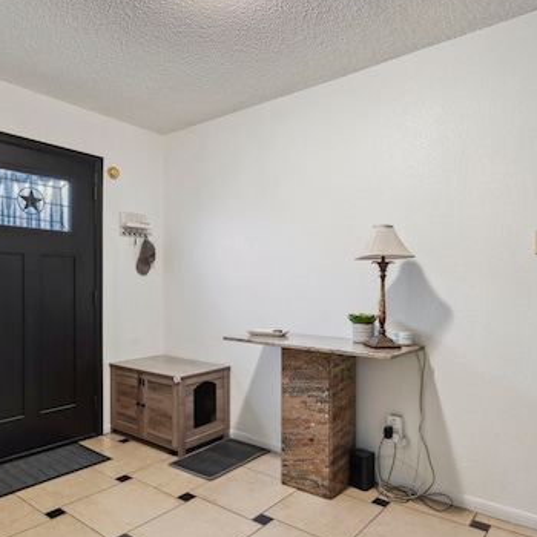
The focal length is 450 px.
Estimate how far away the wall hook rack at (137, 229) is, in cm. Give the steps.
Opposite edges: (136, 212), (136, 244)
True span ~ 28.2 cm
Span in the image = 244 - 212 = 32 px
Distance = focal length * true span / span in the image = 450 * 28.2 / 32 = 396.6 cm
